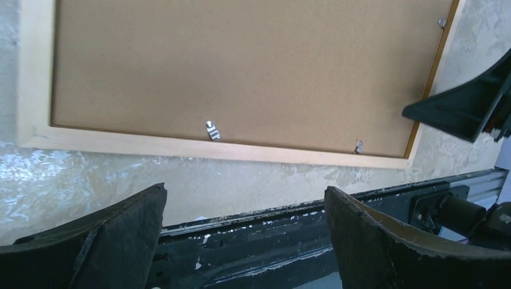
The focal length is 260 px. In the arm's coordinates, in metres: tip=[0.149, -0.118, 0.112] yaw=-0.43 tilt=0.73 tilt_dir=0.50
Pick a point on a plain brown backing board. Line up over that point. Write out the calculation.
Plain brown backing board: pixel (302, 71)
Going straight down, the gripper lands at: (198, 147)
Gap right in the picture ≈ 0.109 m
Gap up in the picture ≈ 0.067 m
Picture right, in the arm's axes = (cos(yaw), sin(yaw)) = (cos(-0.43), sin(-0.43)) = (0.909, -0.417)
Picture up, in the arm's axes = (-sin(yaw), cos(yaw)) = (0.417, 0.909)
Move = gap right * picture right + gap up * picture up = 0.109 * (0.909, -0.417) + 0.067 * (0.417, 0.909) = (0.127, 0.015) m
New position = tip + move = (0.149, -0.118) + (0.127, 0.015) = (0.276, -0.103) m
Distance to move = sqrt(0.127^2 + 0.015^2) = 0.128 m
Lined up before moving (within 0.02 m)? 0.128 >= 0.02, so no
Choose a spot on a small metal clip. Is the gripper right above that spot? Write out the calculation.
Small metal clip: pixel (211, 129)
Going straight down, the gripper lands at: (198, 147)
Gap right in the picture ≈ 0.013 m
Gap up in the picture ≈ 0.015 m
Picture right, in the arm's axes = (cos(yaw), sin(yaw)) = (cos(-0.43), sin(-0.43)) = (0.909, -0.417)
Picture up, in the arm's axes = (-sin(yaw), cos(yaw)) = (0.417, 0.909)
Move = gap right * picture right + gap up * picture up = 0.013 * (0.909, -0.417) + 0.015 * (0.417, 0.909) = (0.018, 0.008) m
New position = tip + move = (0.149, -0.118) + (0.018, 0.008) = (0.167, -0.110) m
Distance to move = sqrt(0.018^2 + 0.008^2) = 0.01970 m
Lined up (within 0.02 m)? 0.01970 < 0.02, so yes
